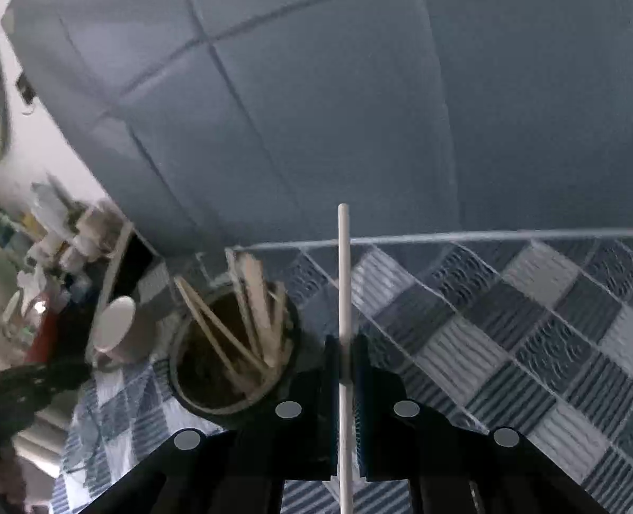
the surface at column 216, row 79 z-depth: 30.3 cm
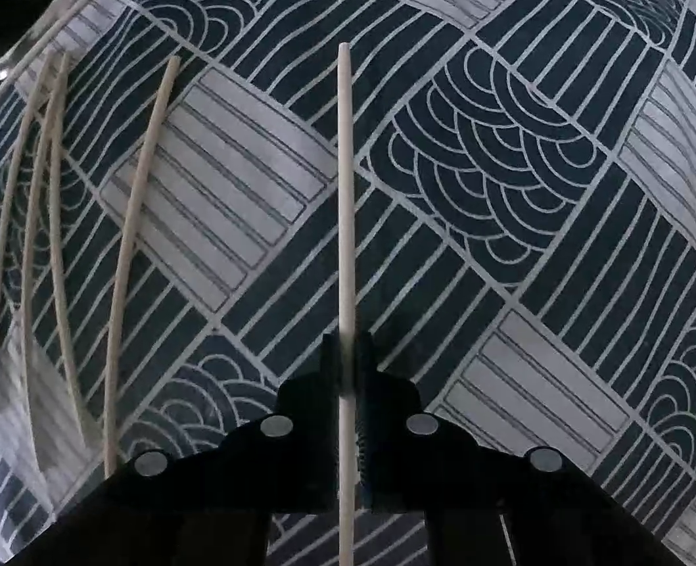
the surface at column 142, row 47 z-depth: 14.6 cm
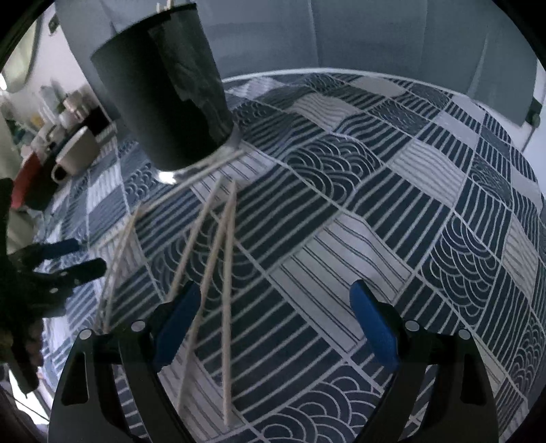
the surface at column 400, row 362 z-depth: 5.0 cm
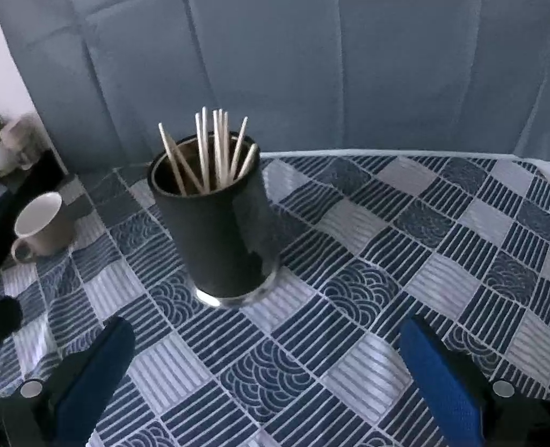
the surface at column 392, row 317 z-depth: 34.2 cm
